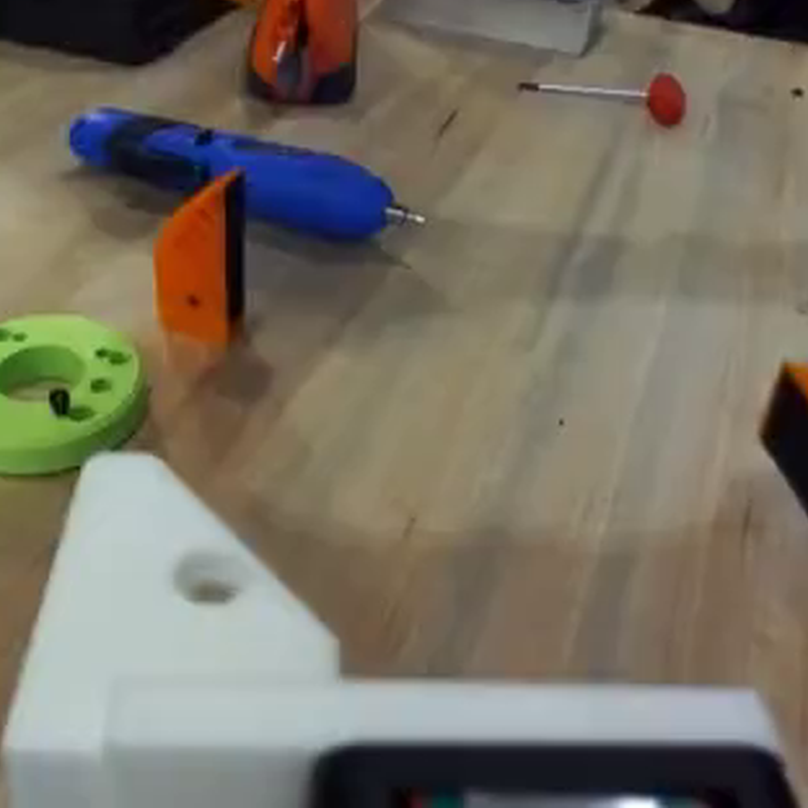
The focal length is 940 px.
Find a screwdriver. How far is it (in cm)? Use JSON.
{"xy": [314, 190], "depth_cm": 51.8}
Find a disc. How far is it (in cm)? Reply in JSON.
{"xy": [42, 431], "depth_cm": 37.8}
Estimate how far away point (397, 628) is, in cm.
33.7
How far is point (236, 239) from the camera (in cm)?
44.3
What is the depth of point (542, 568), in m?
0.363
